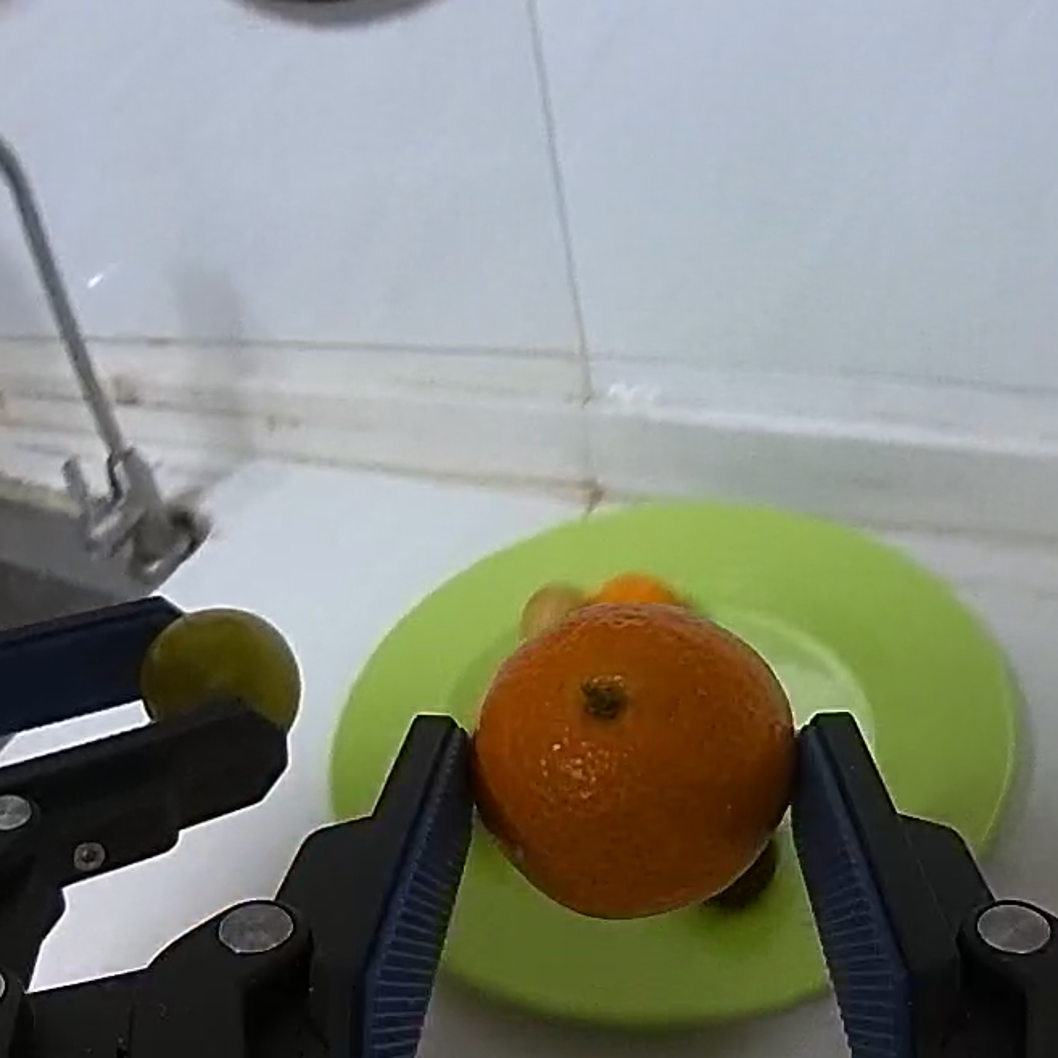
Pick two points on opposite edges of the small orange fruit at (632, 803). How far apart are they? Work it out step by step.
Actual size ≈ 3.6 cm
Endpoints: (632, 606), (632, 915)
Apparent size = 915 - 606 = 309 px
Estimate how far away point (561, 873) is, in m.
0.105
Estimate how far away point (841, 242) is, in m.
0.361
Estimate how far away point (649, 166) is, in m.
0.371
